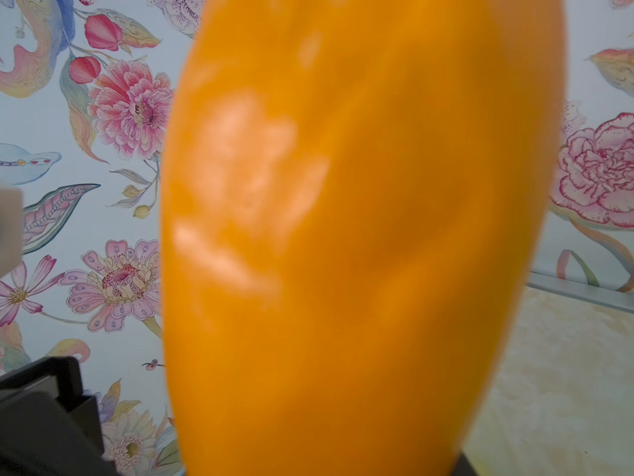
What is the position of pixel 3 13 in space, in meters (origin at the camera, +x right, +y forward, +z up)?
(-0.396, 0.414, 0.266)

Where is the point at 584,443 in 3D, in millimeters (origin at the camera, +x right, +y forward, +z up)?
(261, 274, -186)

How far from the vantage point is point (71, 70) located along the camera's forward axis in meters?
0.451

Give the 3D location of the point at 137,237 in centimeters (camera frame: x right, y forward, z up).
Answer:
(-29.0, 51.5, 0.1)

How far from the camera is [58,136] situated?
454mm

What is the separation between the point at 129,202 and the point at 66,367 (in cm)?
42.2

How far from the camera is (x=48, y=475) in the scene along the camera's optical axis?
3.45 inches

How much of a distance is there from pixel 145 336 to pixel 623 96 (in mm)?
701

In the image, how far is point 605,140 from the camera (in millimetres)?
294

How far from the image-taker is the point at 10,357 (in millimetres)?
460

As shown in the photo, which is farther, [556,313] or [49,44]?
[49,44]

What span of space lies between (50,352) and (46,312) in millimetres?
58

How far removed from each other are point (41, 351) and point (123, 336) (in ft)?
0.325

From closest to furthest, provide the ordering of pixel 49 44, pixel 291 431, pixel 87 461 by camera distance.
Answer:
pixel 291 431
pixel 87 461
pixel 49 44

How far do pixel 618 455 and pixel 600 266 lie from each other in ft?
0.713

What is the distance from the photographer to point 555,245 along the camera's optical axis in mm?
406

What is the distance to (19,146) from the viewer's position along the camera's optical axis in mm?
437

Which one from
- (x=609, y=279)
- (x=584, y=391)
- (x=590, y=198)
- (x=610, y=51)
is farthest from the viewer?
(x=609, y=279)

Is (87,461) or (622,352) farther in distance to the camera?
(622,352)

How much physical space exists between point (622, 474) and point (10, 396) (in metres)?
0.421

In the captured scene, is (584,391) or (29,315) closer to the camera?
(584,391)

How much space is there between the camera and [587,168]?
0.320 m

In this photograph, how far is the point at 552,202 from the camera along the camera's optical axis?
376 mm
